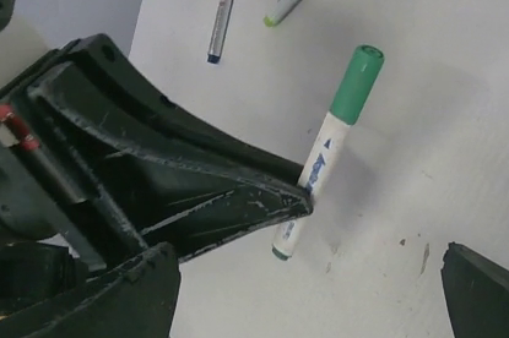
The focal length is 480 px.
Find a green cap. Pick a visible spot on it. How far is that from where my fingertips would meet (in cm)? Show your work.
Where the fingertips would meet: pixel (311, 253), depth: about 14.9 cm
Green cap: pixel (367, 61), depth: about 18.1 cm
Forward = object depth - fingertip depth = 18.1 - 14.9 = 3.2 cm
Right of the fingertips: about 2.1 cm
Down from the fingertips: about -6.9 cm
Total distance = sqrt(forward^2 + right^2 + down^2) = sqrt(3.2^2 + 2.1^2 + (-6.9)^2) = 7.9 cm
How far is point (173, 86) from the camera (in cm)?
53.1
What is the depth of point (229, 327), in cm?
37.4
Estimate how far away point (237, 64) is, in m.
0.411
